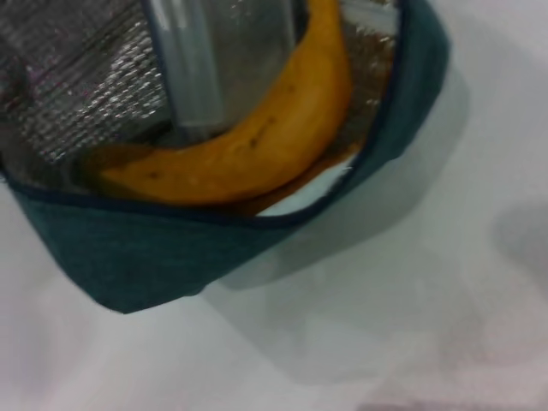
Please report the distance between the lens and the surface at (480, 163).
Options: 28.0 centimeters | 6.2 centimeters | 13.1 centimeters
Answer: 28.0 centimeters
Give the depth of the surface at (316, 326) relative to the camera.
Options: 13.7 centimeters | 26.9 centimeters | 7.0 centimeters | 3.6 centimeters
Answer: 26.9 centimeters
How distant is the surface at (436, 253) from the surface at (338, 250)?
Options: 5.0 centimeters | 9.6 centimeters | 1.4 centimeters | 2.6 centimeters
Answer: 5.0 centimeters
Between the surface at (479, 280) and the surface at (506, 50), how far is it?
Options: 3.1 centimeters | 13.7 centimeters | 28.6 centimeters | 6.6 centimeters
Answer: 13.7 centimeters
What's the range from the camera to the surface at (436, 253)?
Options: 41.4 centimeters | 26.8 centimeters
Answer: 26.8 centimeters
Measure the straight-line distance from the surface at (130, 337) to the surface at (316, 326).
Options: 5.3 centimeters | 10.6 centimeters | 21.0 centimeters
Answer: 10.6 centimeters
Range to the surface at (506, 50)?
Options: 46.2 centimeters | 30.1 centimeters
Answer: 30.1 centimeters
